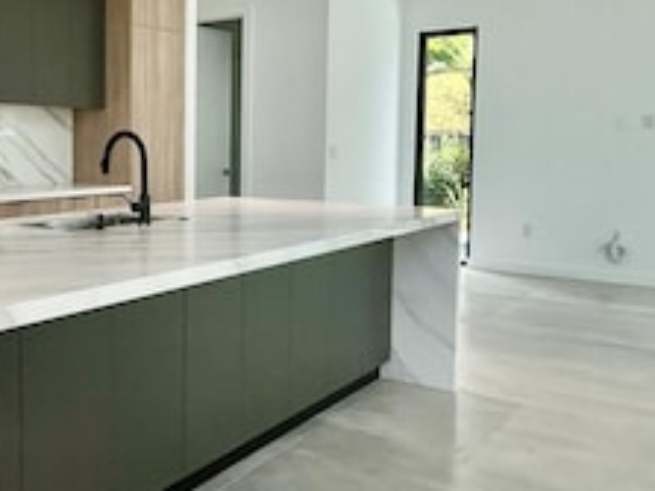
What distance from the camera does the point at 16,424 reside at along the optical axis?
1788mm

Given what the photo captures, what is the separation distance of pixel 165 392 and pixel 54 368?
513mm

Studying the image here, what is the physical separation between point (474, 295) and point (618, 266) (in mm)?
1564

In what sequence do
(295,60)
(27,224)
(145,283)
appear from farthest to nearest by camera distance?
(295,60)
(27,224)
(145,283)

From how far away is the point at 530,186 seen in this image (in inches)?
298

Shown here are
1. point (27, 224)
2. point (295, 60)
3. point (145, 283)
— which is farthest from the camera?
point (295, 60)

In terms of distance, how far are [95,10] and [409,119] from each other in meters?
3.74

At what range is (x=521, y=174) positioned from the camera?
7.58 metres

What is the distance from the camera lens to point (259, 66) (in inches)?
260

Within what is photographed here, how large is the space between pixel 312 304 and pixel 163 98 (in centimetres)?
273

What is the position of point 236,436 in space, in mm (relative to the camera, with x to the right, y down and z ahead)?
(-335, 653, 2755)

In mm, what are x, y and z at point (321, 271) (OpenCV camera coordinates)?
(-57, 103, 3280)

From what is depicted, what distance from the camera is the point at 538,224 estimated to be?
756 centimetres

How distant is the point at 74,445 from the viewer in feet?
6.51

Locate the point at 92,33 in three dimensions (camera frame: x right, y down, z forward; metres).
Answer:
(-1.59, -1.43, 5.05)

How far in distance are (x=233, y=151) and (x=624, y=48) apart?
10.9ft

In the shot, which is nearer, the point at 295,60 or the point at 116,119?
the point at 116,119

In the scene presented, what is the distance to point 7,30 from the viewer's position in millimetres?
4359

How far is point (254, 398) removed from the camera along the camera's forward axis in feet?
9.41

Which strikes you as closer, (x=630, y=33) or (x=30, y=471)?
(x=30, y=471)

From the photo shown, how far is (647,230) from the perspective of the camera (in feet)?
23.7

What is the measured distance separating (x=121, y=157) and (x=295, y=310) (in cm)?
275

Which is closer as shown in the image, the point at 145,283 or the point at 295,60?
the point at 145,283
